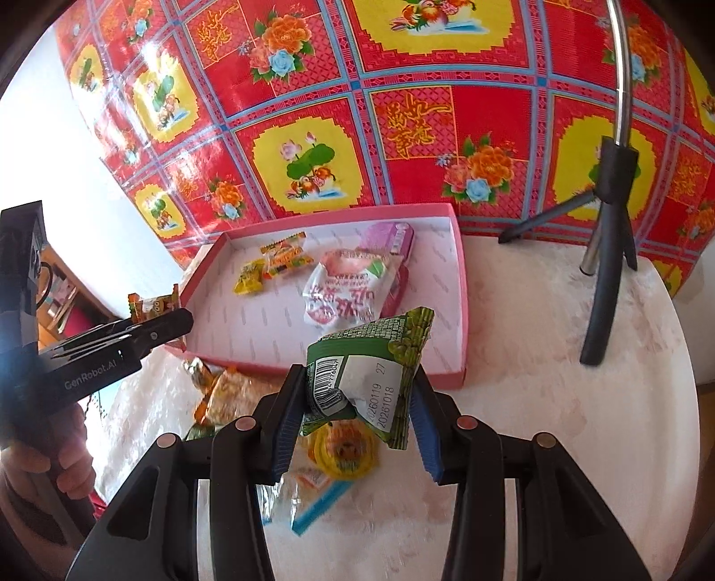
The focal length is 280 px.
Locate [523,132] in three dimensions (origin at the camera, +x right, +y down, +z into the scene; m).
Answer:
(0.131, -0.132, 0.159)

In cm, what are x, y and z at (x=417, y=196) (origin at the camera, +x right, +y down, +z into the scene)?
(5.6, -9.6, 24.3)

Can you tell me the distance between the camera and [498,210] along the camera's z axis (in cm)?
22.6

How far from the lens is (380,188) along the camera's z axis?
247 millimetres

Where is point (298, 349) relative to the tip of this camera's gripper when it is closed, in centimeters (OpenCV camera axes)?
(-5.0, 0.4, 8.6)

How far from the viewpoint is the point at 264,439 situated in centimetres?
6.9

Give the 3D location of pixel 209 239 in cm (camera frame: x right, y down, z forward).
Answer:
(-23.0, -9.2, 37.3)

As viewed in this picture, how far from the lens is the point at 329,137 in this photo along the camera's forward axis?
215 mm

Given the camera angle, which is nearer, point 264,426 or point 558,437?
point 264,426

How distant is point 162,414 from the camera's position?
201 mm

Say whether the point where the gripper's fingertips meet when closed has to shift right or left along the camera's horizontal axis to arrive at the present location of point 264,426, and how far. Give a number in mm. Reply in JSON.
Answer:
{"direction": "left", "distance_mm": 30}

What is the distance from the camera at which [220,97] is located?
0.620 feet

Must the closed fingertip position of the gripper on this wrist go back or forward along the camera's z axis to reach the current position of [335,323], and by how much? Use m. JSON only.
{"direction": "forward", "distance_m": 0.071}

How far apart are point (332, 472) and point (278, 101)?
286 mm

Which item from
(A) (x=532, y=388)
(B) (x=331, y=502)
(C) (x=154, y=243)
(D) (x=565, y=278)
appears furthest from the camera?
(C) (x=154, y=243)

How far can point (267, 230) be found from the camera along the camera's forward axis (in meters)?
0.31

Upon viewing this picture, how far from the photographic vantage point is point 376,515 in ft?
0.41

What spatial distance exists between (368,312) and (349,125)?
158 millimetres

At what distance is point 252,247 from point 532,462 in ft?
1.13

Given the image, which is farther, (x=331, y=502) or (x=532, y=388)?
(x=532, y=388)

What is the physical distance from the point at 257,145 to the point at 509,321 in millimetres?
281

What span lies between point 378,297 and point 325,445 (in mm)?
105

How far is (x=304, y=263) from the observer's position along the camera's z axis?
25.8 centimetres

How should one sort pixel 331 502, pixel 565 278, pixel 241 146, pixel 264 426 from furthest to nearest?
pixel 241 146 → pixel 565 278 → pixel 331 502 → pixel 264 426

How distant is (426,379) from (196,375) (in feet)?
0.65

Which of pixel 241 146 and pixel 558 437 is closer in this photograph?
pixel 558 437

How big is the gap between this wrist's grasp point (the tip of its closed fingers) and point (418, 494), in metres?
0.09
